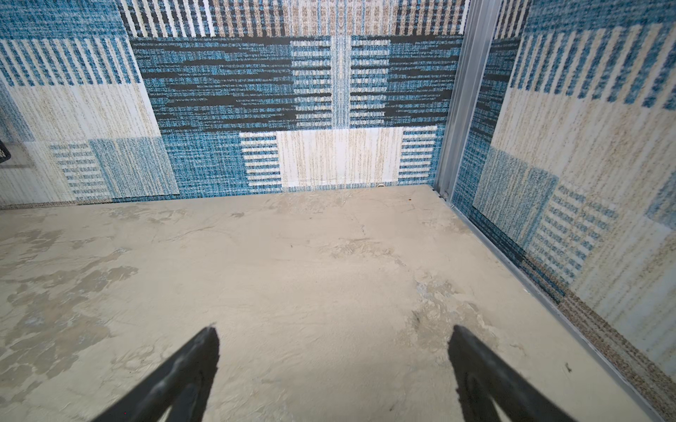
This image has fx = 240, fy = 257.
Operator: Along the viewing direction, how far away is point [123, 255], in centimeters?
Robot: Roughly 32.8 centimeters from the viewpoint.
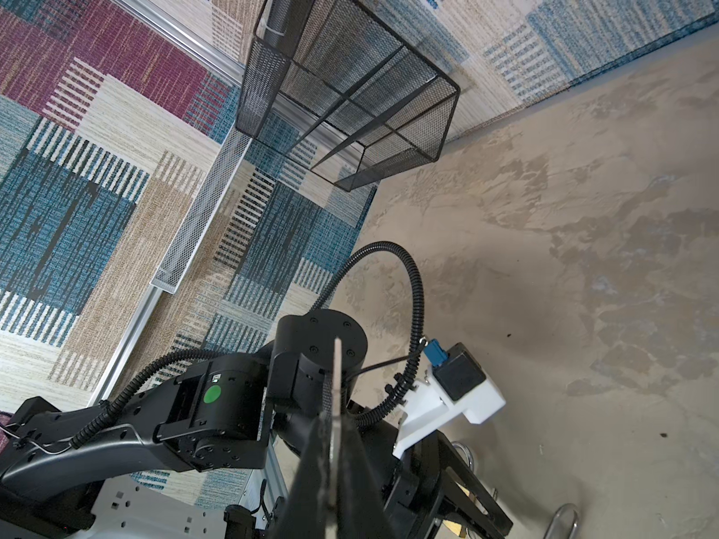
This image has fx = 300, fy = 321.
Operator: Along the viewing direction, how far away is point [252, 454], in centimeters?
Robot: Roughly 23.0 centimeters from the viewpoint.
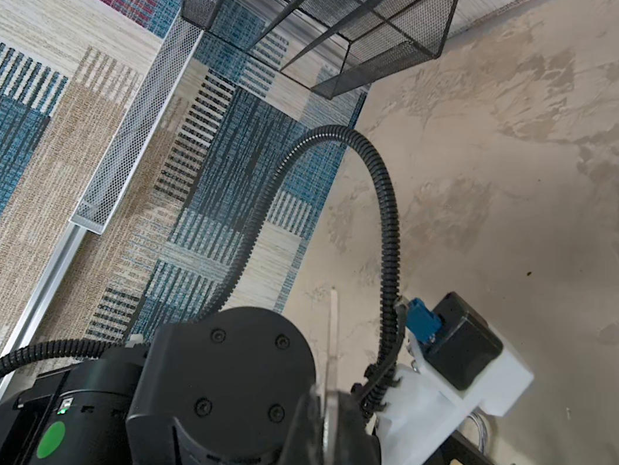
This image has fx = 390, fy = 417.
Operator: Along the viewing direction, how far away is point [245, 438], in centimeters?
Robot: Roughly 14.8 centimeters from the viewpoint.
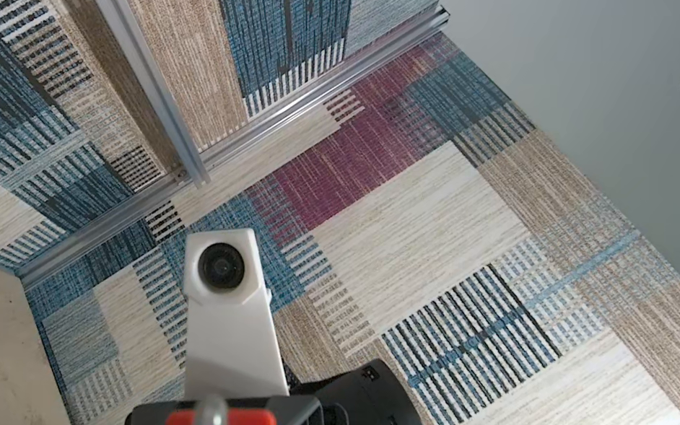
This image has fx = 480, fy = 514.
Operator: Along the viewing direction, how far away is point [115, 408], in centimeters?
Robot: Roughly 77.9 centimeters from the viewpoint.
